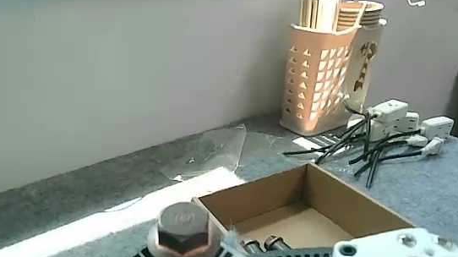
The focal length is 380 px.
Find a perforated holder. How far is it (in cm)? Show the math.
Location: (318, 55)
Endpoints: (312, 135), (324, 32)
Size in the image = sqrt((324 - 312)^2 + (135 - 32)^2) = 104 px
Physical size: about 15.1 cm
Depth = focal length * physical size / size in the image = 380 * 15.1 / 104 = 55.2 cm
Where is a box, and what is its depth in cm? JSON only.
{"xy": [302, 205], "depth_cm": 44.2}
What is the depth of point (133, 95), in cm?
52.0
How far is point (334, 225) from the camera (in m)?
0.414
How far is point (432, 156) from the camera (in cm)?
52.9
